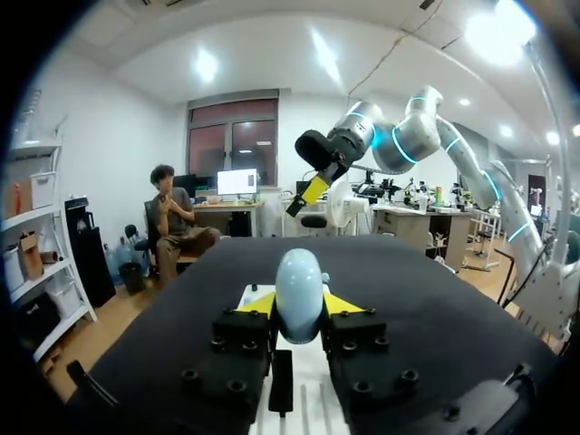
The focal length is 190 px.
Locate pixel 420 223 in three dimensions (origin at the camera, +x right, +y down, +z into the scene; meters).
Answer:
(1.038, 0.015, 1.382)

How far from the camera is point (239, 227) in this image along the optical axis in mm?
2269

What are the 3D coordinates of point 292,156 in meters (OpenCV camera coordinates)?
(-0.091, -0.941, 2.643)

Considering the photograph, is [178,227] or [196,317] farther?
[178,227]

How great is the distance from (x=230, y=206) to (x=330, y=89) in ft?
7.28

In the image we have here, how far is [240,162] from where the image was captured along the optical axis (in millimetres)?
2731

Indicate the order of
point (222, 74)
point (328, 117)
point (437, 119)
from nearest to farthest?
1. point (437, 119)
2. point (222, 74)
3. point (328, 117)

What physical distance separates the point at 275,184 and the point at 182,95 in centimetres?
211.4

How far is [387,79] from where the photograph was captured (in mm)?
1824

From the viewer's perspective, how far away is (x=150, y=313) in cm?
23.0

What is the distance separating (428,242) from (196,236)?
6.853 ft

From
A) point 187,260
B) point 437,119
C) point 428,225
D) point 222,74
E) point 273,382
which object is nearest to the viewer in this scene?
point 273,382

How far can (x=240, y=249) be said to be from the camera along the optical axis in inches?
22.99

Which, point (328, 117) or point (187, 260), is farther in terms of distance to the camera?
point (328, 117)

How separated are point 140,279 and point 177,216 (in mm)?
805

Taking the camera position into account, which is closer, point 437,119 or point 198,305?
point 198,305

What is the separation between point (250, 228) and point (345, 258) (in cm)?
191.4

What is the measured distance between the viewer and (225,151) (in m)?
2.69

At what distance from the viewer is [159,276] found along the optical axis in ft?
5.34

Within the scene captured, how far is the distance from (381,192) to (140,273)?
251.5cm

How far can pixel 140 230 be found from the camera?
181.6 centimetres

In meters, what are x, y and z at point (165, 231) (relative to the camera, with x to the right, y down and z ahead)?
(-1.090, 0.082, 1.287)

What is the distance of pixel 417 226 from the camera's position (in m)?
1.39
